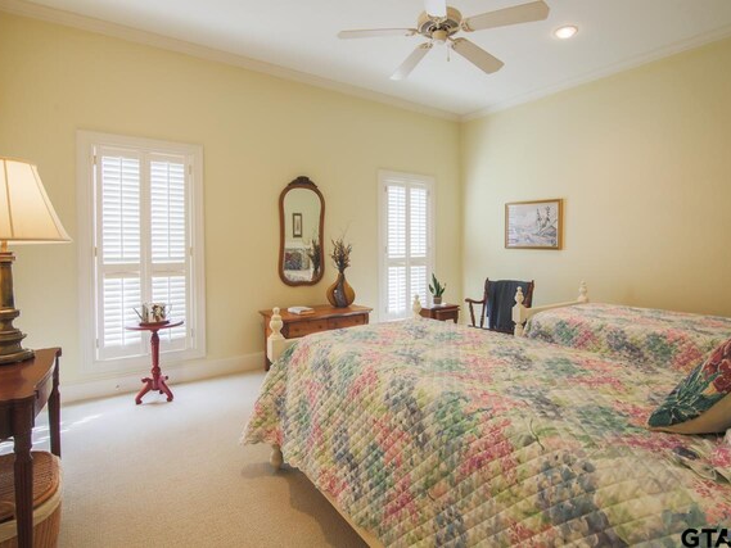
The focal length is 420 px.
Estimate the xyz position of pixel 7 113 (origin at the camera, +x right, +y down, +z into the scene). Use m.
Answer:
(-2.64, -1.19, 3.14)

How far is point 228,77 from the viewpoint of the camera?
403cm

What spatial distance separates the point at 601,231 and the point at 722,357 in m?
3.54

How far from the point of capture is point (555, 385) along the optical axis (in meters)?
1.60

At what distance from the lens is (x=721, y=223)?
3.51 m

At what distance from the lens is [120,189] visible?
354 cm

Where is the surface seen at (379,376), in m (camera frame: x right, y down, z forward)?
(0.06, 0.42, 1.73)

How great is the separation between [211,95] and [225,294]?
6.15 ft

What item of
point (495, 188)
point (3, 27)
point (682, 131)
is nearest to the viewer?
point (3, 27)

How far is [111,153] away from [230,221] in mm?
1100

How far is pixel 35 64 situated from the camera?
323 centimetres

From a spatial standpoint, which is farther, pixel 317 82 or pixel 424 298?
pixel 424 298

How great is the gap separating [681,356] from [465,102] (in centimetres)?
380

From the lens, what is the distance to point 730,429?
1104mm

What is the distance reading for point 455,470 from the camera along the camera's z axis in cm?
131

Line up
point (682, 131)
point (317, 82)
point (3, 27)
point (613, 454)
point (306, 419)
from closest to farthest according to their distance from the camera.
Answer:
point (613, 454)
point (306, 419)
point (3, 27)
point (682, 131)
point (317, 82)

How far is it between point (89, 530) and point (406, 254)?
4129 mm

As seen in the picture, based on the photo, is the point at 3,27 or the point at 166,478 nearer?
the point at 166,478

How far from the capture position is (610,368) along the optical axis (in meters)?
1.81

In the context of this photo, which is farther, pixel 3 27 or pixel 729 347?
pixel 3 27

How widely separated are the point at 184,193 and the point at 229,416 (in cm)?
202

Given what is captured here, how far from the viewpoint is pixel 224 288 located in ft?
13.4

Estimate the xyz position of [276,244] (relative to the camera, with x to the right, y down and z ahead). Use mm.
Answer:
(-921, -307, 4379)
